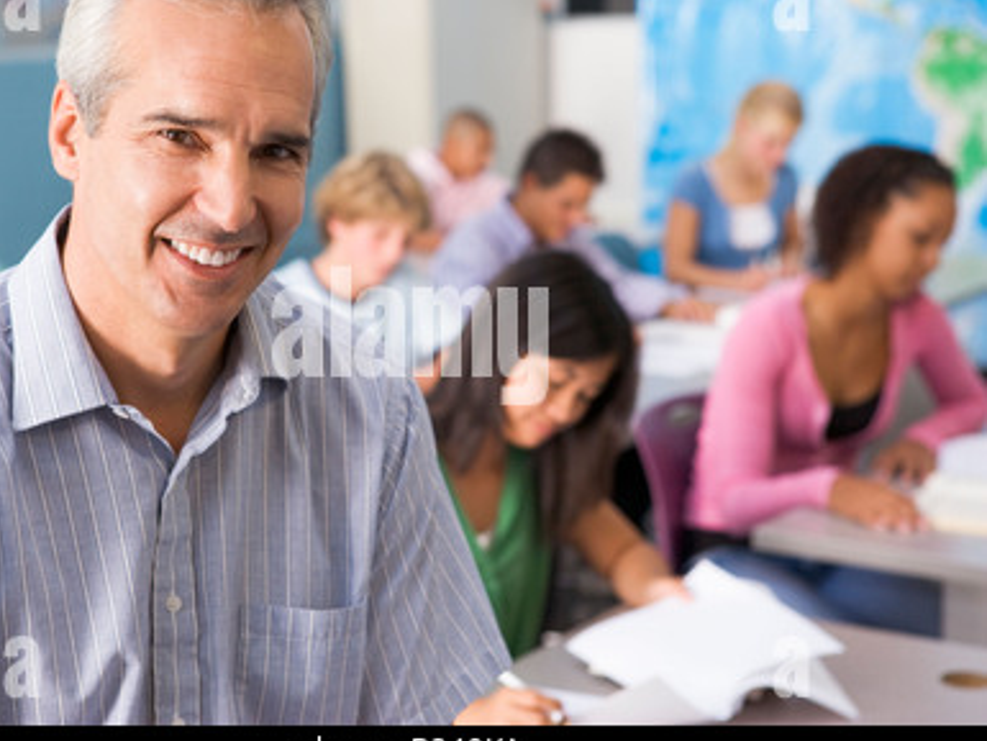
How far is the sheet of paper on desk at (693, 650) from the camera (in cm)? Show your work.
Edges: (604, 619), (855, 718)
True size ≈ 34.4 cm
Size in pixels = √((855 − 604)² + (718 − 619)²) = 270 px
Focal length ≈ 1410 px
Distance from the camera = focal length × true size / size in pixels = 1410 × 34.4 / 270 = 179.6 cm
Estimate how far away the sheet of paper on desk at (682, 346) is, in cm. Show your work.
Edges: (640, 346), (721, 353)
True size ≈ 21.9 cm
Size in pixels = √((721 − 640)² + (353 − 346)²) = 81 px
Distance from the camera = focal length × true size / size in pixels = 1410 × 21.9 / 81 = 381.2 cm
